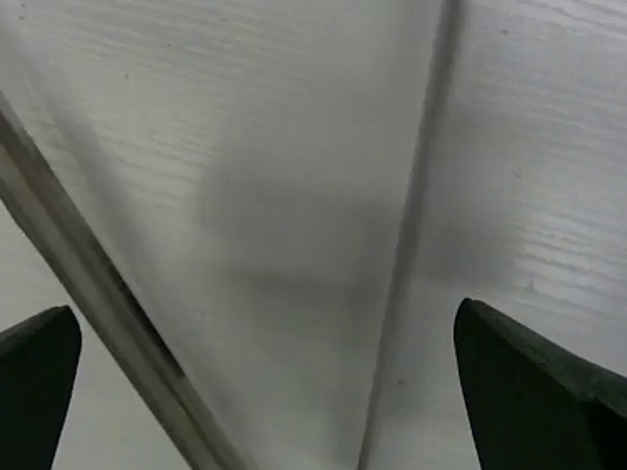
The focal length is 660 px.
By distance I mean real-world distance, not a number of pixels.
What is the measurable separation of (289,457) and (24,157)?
0.123 metres

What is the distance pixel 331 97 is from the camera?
16.9 centimetres

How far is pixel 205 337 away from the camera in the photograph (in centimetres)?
19.9

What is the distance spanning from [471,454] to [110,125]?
144mm

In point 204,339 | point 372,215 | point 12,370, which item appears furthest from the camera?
point 204,339

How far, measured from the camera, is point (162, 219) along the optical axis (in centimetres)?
18.7

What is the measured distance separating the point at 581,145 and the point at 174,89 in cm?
10.5

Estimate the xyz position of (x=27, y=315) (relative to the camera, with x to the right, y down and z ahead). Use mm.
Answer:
(-90, 26, 204)

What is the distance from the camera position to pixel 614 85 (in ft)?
0.525

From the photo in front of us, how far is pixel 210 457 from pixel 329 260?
8.2 centimetres

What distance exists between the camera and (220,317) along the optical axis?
196mm

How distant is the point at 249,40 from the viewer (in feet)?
0.545

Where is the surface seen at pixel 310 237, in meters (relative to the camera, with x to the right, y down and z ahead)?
(-0.001, 0.001, 0.183)

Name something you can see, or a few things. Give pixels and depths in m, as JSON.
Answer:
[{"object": "table", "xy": [619, 132], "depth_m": 0.164}]

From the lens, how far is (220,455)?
0.703 feet

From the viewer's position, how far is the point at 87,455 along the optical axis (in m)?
0.222

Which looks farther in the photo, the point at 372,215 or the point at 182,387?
the point at 182,387

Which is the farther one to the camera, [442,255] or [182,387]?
[182,387]
